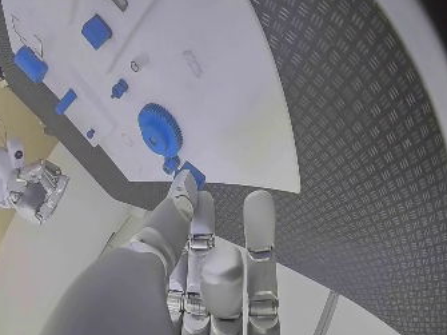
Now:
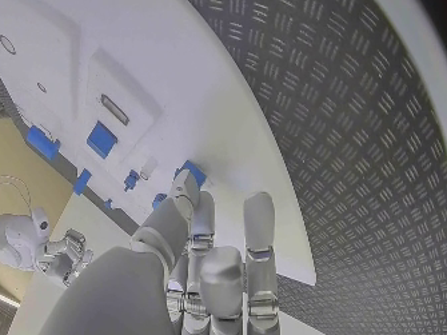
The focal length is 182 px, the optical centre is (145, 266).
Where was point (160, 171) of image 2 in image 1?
[151, 71]
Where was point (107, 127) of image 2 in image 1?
[104, 19]
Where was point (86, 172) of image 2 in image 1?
[70, 93]
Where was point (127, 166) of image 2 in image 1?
[116, 75]
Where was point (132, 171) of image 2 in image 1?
[121, 80]
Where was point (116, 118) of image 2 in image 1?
[115, 4]
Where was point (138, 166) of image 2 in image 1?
[128, 64]
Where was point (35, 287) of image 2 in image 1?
[6, 248]
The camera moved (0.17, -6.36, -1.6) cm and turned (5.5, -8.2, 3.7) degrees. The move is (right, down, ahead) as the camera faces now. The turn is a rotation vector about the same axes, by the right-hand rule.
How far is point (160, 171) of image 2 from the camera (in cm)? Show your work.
In image 1: (151, 71)
Lens distortion: too large to triangulate
Depth ≈ 15.9 cm
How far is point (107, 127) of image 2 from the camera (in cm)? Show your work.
In image 1: (104, 19)
Lens distortion: too large to triangulate
Depth ≈ 13.5 cm
